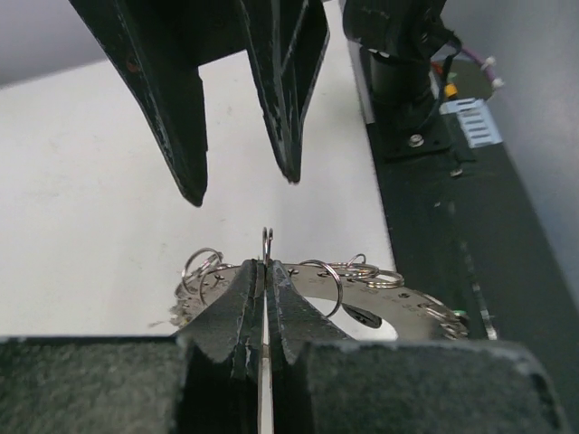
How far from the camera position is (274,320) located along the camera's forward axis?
0.292 ft

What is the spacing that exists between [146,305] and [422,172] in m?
0.309

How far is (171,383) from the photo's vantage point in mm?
31

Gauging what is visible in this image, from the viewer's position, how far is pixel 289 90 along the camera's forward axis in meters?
0.149

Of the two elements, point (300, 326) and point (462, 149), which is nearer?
point (300, 326)

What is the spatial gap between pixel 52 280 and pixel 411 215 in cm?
39.0

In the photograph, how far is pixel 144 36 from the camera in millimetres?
143

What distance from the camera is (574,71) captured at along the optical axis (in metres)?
0.435

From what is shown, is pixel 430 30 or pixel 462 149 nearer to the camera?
pixel 430 30

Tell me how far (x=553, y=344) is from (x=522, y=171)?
16.4cm

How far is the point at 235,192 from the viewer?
1.444ft

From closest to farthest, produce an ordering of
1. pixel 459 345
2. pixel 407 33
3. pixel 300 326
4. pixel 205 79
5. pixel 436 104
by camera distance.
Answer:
pixel 459 345
pixel 300 326
pixel 407 33
pixel 436 104
pixel 205 79

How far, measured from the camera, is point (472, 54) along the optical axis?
1.528 ft

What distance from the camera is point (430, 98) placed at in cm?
44.0

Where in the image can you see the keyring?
[444,317]

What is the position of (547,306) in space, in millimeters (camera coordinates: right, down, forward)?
(203, 70, 316)

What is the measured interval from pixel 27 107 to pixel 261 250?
506mm

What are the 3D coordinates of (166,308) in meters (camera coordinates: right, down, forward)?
(-0.121, 0.090, 0.380)
